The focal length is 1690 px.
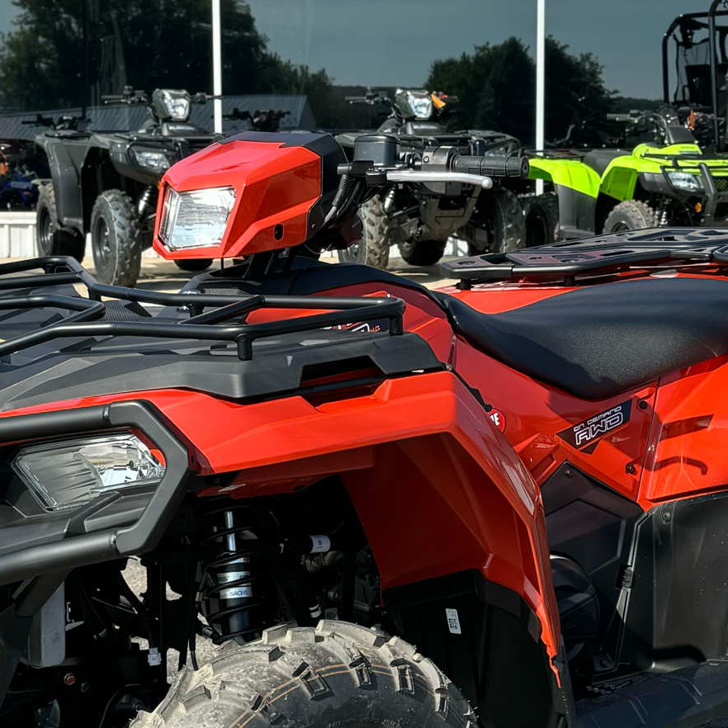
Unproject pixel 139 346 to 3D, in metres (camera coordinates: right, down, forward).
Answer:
(-0.36, -0.03, 2.71)

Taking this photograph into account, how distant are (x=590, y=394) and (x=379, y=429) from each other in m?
0.79

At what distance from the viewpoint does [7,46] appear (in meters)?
16.8

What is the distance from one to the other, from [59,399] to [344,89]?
47.3 feet

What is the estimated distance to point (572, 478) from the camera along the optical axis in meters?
3.34

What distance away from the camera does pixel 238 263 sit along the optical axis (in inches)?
116

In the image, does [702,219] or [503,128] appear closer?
[702,219]

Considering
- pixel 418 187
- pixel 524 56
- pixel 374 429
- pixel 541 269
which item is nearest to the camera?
pixel 374 429

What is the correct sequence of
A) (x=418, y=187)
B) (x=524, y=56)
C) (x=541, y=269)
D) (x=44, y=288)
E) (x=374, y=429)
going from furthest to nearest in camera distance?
(x=524, y=56)
(x=418, y=187)
(x=541, y=269)
(x=44, y=288)
(x=374, y=429)

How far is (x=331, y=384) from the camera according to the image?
2.63 metres

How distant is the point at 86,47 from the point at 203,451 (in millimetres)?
14956

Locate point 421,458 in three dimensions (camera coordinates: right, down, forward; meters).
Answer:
(0.09, 0.15, 2.76)

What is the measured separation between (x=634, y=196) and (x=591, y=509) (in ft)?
34.9

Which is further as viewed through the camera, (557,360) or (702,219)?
(702,219)

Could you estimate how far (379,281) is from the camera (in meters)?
3.06

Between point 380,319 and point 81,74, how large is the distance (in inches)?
579

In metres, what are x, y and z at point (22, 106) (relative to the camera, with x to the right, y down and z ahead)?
(-3.40, -2.57, 16.79)

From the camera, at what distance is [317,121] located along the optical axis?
16.8m

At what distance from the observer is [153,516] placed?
2400mm

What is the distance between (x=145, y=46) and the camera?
16.8 metres

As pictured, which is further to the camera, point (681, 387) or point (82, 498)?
point (681, 387)

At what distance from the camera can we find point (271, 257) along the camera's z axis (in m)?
2.94

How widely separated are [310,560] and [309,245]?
0.59 meters
